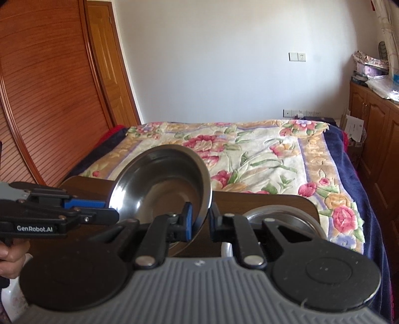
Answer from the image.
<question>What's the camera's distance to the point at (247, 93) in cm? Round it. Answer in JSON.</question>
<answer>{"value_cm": 176}</answer>
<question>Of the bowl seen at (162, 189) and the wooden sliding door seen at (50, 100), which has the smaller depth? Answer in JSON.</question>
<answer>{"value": "bowl"}</answer>
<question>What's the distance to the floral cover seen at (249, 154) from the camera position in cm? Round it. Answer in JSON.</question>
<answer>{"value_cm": 90}</answer>
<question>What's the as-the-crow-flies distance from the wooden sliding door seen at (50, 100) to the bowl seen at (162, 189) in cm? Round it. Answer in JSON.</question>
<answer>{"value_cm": 109}</answer>
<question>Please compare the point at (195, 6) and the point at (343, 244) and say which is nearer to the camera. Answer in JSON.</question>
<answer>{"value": "point at (343, 244)"}</answer>
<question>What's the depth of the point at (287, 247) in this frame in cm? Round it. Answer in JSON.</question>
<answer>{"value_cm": 6}</answer>
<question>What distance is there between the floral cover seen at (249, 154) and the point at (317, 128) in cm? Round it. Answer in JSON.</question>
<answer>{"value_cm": 49}</answer>
